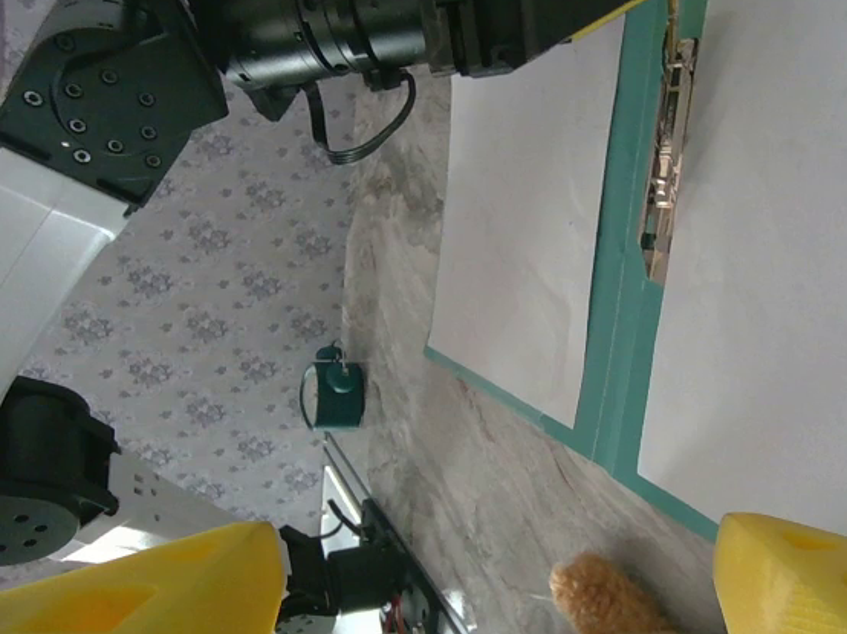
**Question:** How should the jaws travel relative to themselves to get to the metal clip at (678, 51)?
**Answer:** right: 87 millimetres, then up: 67 millimetres, then forward: 233 millimetres

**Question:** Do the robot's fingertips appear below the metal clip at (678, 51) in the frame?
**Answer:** yes

